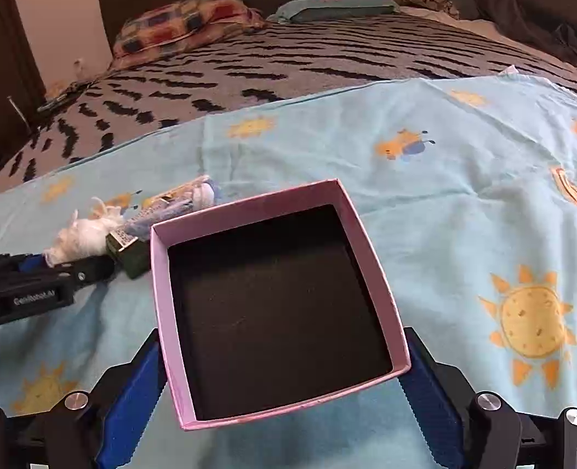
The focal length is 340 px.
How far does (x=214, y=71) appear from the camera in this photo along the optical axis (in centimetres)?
73.2

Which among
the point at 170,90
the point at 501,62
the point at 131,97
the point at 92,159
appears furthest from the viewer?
the point at 131,97

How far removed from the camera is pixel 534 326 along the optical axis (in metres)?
0.127

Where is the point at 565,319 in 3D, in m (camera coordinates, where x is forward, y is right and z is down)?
(0.122, 0.139, 0.040)

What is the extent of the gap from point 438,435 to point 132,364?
0.087 m

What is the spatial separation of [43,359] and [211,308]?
0.165m

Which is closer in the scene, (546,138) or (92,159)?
(546,138)

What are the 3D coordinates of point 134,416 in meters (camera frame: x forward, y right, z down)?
(0.073, -0.041, 0.048)

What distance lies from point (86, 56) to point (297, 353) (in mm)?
2006

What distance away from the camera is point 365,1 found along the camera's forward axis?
1.213 meters

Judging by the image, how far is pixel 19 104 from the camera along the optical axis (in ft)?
4.190

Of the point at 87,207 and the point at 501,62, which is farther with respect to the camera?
the point at 501,62

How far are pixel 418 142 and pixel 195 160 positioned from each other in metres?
0.225

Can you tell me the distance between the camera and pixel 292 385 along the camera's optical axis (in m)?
0.101

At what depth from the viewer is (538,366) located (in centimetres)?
11.2

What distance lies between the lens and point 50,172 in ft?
1.486

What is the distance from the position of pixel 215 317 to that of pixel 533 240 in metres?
0.183

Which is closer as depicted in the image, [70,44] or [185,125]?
[185,125]

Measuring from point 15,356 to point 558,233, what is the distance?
1.289 feet

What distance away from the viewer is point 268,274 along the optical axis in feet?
0.406

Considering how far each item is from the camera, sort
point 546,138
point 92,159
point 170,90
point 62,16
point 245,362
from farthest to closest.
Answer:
1. point 62,16
2. point 170,90
3. point 92,159
4. point 546,138
5. point 245,362

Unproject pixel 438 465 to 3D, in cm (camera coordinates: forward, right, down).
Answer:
(9.6, 5.7, 8.6)

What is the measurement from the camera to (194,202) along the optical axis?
0.203 metres
